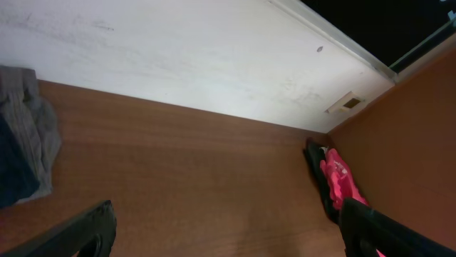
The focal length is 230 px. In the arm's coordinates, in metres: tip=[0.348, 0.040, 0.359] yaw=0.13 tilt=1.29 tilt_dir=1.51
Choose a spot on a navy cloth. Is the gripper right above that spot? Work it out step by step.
Navy cloth: pixel (19, 184)
Spot straight below the gripper: below the picture
Gap right in the picture ≈ -0.144 m
Gap up in the picture ≈ 0.127 m
Picture right, in the arm's axes = (cos(yaw), sin(yaw)) = (cos(0.13), sin(0.13)) = (0.992, 0.130)
Picture up, in the arm's axes = (-sin(yaw), cos(yaw)) = (-0.130, 0.992)
Move = gap right × picture right + gap up × picture up = -0.144 × (0.992, 0.130) + 0.127 × (-0.130, 0.992) = (-0.159, 0.107) m
Target = tip + move = (0.348, 0.040) + (-0.159, 0.107) = (0.189, 0.147) m
Length of the move = √((-0.159)² + 0.107²) = 0.192 m
Lined up (within 0.02 m)? 0.192 ≥ 0.02, so no
